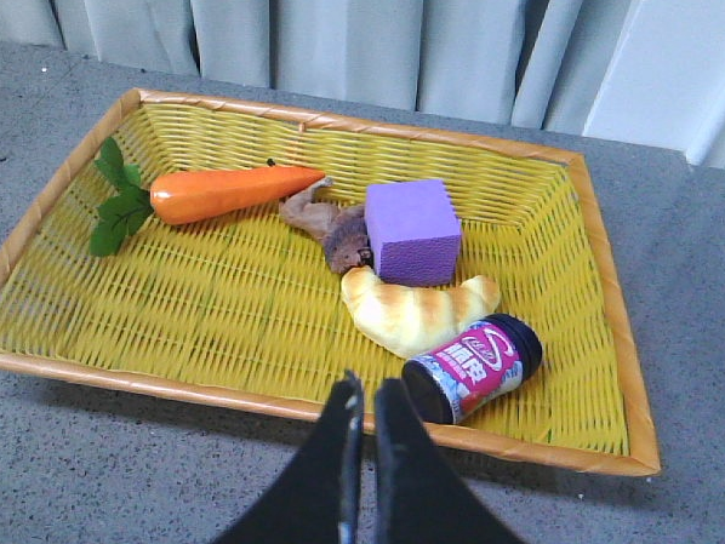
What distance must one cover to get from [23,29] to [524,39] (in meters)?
0.547

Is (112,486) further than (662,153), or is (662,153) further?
(662,153)

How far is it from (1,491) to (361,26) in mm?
493

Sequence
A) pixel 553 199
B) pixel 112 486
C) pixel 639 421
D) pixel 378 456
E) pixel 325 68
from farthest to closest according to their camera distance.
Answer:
1. pixel 325 68
2. pixel 553 199
3. pixel 112 486
4. pixel 639 421
5. pixel 378 456

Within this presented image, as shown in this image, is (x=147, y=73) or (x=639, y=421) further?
(x=147, y=73)

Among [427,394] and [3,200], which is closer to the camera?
[427,394]

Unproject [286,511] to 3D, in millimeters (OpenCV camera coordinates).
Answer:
(-9, 29, 72)

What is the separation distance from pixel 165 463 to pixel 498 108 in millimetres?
490

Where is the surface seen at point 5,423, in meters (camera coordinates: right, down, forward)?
(-0.217, 0.092, 0.367)

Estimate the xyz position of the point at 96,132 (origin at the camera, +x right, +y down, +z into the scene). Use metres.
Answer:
(-0.207, -0.109, 0.465)

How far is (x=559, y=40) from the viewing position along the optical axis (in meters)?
0.579

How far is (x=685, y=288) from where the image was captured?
20.04 inches

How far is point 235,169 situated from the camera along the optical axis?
528mm

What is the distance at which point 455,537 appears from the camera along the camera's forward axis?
6.6 centimetres

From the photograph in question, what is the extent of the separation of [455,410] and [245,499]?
13.3 cm

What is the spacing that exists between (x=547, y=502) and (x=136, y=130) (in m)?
0.422

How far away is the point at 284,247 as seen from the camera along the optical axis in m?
0.485

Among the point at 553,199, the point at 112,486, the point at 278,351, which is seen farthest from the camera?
the point at 553,199

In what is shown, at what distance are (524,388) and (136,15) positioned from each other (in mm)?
522

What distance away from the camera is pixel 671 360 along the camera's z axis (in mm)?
452

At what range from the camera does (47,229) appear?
0.402 metres

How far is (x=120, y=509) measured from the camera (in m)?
0.340

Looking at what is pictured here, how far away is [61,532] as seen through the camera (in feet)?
1.080
